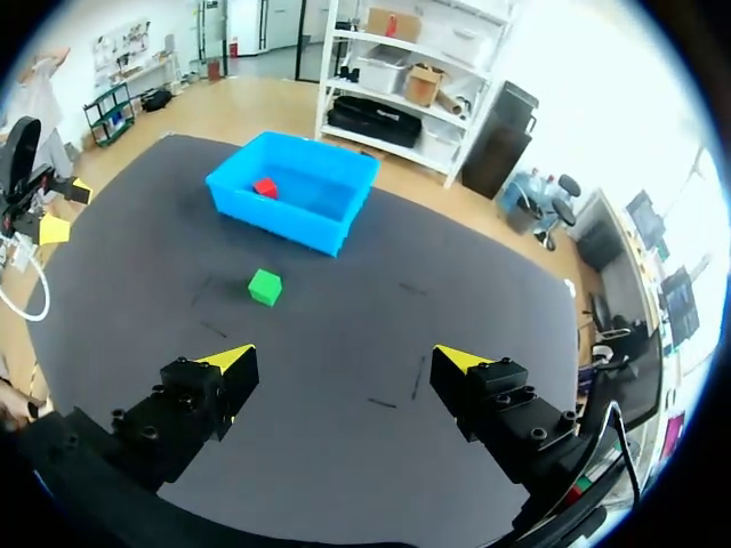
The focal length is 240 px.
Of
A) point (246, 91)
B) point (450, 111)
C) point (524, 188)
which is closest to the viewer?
point (450, 111)

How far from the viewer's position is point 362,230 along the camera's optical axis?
37.8 cm

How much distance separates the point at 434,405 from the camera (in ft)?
0.82

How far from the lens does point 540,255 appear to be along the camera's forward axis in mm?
1516

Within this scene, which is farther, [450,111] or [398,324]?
[450,111]

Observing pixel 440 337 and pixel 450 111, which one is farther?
pixel 450 111

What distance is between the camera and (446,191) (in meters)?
1.66

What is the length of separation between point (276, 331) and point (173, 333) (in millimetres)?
146

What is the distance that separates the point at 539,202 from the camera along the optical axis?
148.6cm

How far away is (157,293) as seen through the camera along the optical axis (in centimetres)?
26.0

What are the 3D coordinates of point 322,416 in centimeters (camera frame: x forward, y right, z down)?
(22.9, -3.3, 16.6)

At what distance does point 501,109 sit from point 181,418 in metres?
2.05

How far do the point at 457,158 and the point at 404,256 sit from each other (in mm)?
1559

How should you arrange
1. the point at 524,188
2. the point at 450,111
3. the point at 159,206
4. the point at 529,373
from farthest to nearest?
1. the point at 524,188
2. the point at 450,111
3. the point at 159,206
4. the point at 529,373

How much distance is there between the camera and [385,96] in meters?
1.29

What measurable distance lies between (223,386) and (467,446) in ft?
1.03

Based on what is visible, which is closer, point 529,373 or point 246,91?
point 529,373

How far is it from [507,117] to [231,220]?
6.314 feet

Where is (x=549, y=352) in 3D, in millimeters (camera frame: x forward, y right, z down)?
(309, 357, 156)

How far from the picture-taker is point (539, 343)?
1.039ft

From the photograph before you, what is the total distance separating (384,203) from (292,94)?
280.4 cm

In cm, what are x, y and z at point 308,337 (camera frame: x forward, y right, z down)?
(27.8, -5.2, 8.5)

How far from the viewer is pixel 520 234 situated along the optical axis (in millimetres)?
1584
